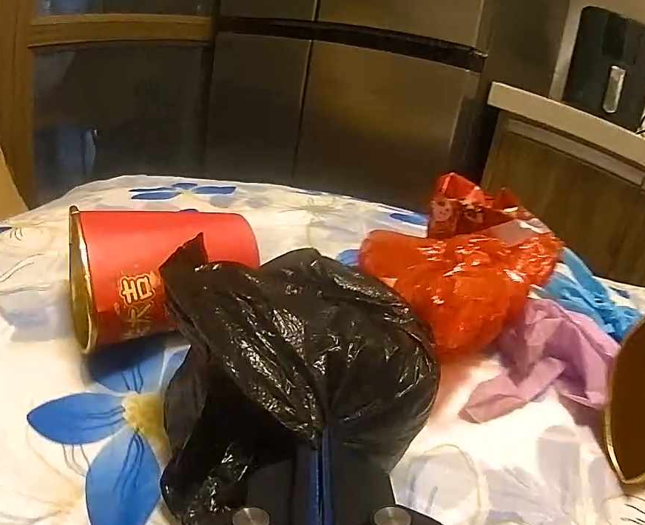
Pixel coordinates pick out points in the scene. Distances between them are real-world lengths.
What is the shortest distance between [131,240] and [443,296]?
13.7cm

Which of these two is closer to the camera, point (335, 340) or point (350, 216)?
point (335, 340)

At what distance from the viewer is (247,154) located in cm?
111.7

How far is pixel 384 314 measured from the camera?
139 millimetres

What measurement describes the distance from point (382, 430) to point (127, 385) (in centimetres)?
11.1

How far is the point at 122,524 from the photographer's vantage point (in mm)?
116

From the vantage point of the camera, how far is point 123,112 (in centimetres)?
107.7

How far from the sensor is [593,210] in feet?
2.512

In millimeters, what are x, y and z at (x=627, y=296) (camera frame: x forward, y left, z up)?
(443, -352, -29)

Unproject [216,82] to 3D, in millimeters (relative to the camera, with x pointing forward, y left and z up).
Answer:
(1128, 277, 482)

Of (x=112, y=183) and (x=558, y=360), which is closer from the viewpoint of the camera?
(x=558, y=360)

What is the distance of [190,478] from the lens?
0.112m

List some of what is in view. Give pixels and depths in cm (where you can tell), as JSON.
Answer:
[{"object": "red cup", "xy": [154, 288]}, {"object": "black bag", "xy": [301, 338], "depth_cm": 11.6}]

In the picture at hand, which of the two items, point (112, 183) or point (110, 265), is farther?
point (112, 183)

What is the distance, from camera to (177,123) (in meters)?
1.221

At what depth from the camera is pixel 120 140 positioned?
3.637 feet

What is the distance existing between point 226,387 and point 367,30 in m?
0.874

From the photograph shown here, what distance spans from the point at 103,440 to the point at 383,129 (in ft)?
2.684
